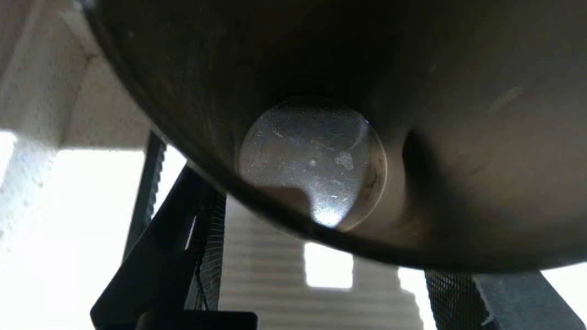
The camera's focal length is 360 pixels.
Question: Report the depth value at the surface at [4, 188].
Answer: 0.189 meters

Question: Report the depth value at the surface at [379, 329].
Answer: 0.172 meters

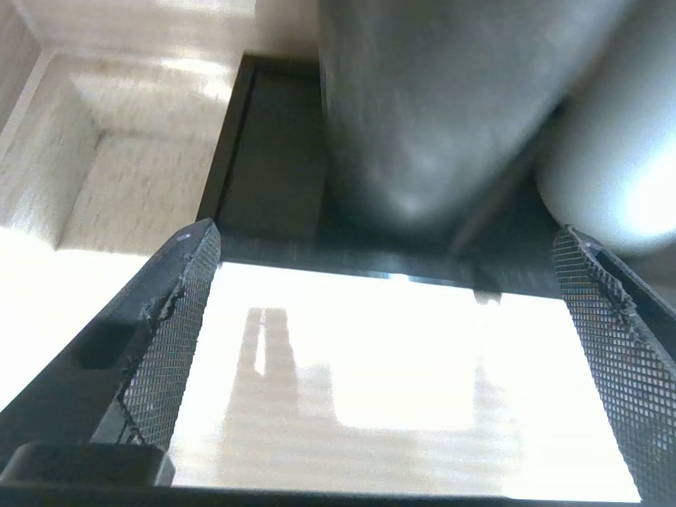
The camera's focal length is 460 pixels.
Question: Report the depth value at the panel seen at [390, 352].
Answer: 0.193 meters

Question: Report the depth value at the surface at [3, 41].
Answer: 0.208 meters

